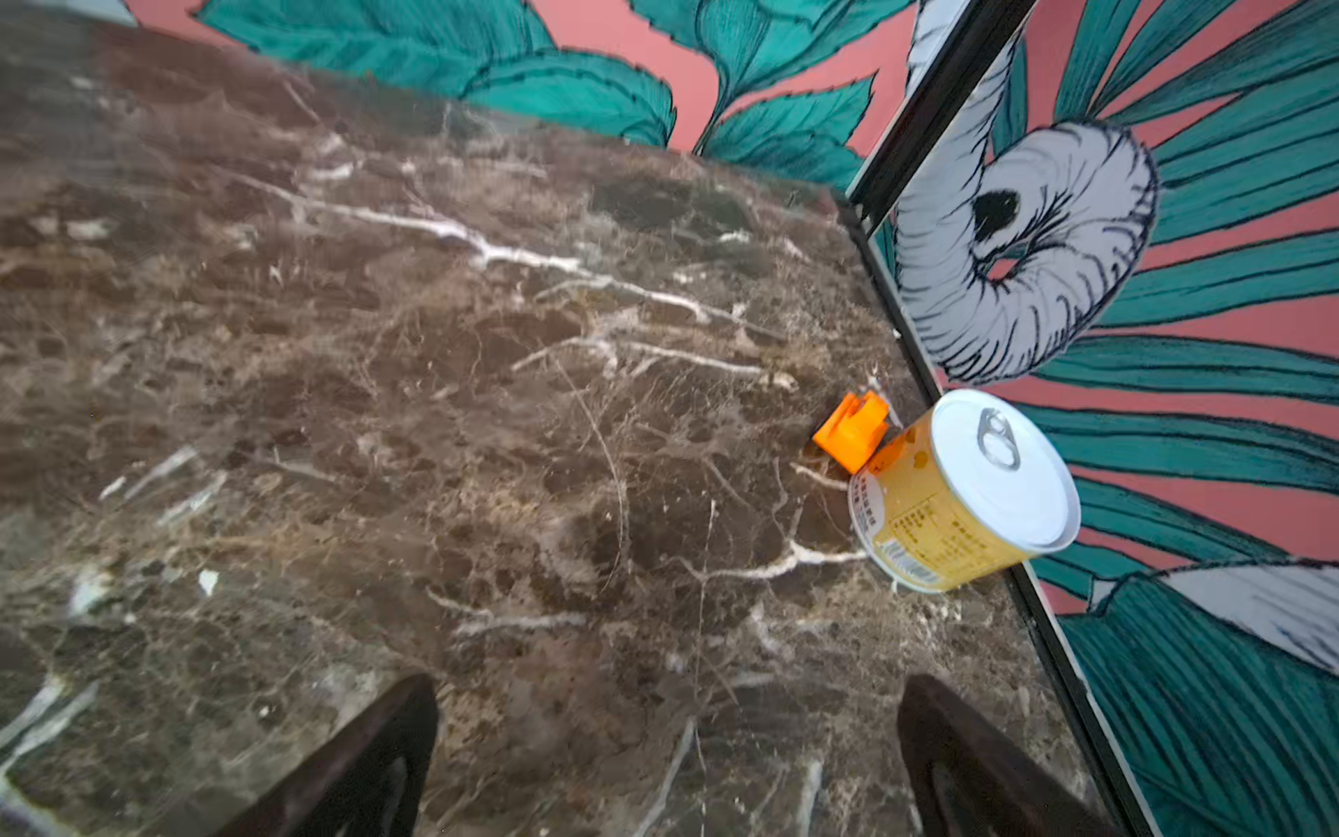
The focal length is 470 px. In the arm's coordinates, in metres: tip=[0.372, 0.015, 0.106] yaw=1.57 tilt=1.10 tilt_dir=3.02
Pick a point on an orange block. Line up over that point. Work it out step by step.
Orange block: at (853, 431)
Going straight down, the gripper lands at: (595, 742)
Error right in the image ~ 0.124 m
Error up in the image ~ 0.132 m
Image right, in the arm's axes = (cos(yaw), sin(yaw)) = (cos(1.57), sin(1.57)) = (0.001, 1.000)
Image up, in the arm's axes = (-sin(yaw), cos(yaw)) = (-1.000, 0.001)
Move = error right * image right + error up * image up = 0.124 * (0.001, 1.000) + 0.132 * (-1.000, 0.001) = (-0.132, 0.124) m
Goal = tip + move = (0.372, 0.015) + (-0.132, 0.124) = (0.240, 0.139) m
Length of the move = sqrt((-0.132)**2 + 0.124**2) = 0.181 m
Lined up already (within 0.02 m)? 0.181 >= 0.02, so no
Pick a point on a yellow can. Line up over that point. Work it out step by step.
Yellow can: at (964, 498)
Going straight down, the gripper lands at: (595, 742)
Error right in the image ~ 0.137 m
Error up in the image ~ 0.077 m
Image right, in the arm's axes = (cos(yaw), sin(yaw)) = (cos(1.57), sin(1.57)) = (0.001, 1.000)
Image up, in the arm's axes = (-sin(yaw), cos(yaw)) = (-1.000, 0.001)
Move = error right * image right + error up * image up = 0.137 * (0.001, 1.000) + 0.077 * (-1.000, 0.001) = (-0.077, 0.137) m
Goal = tip + move = (0.372, 0.015) + (-0.077, 0.137) = (0.295, 0.152) m
Length of the move = sqrt((-0.077)**2 + 0.137**2) = 0.157 m
Lined up already (within 0.02 m)? 0.157 >= 0.02, so no
